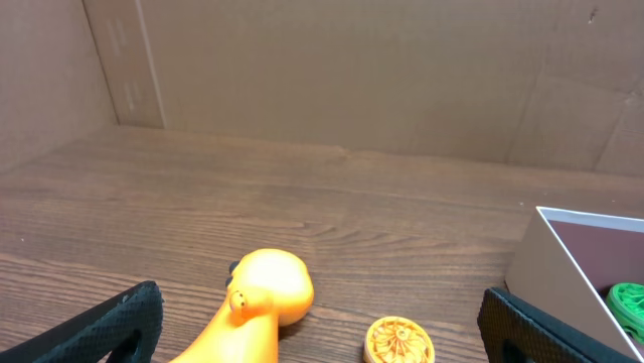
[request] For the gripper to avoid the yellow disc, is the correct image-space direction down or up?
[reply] up
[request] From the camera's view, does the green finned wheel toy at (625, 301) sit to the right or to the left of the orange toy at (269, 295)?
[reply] right
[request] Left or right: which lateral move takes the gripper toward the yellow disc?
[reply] right
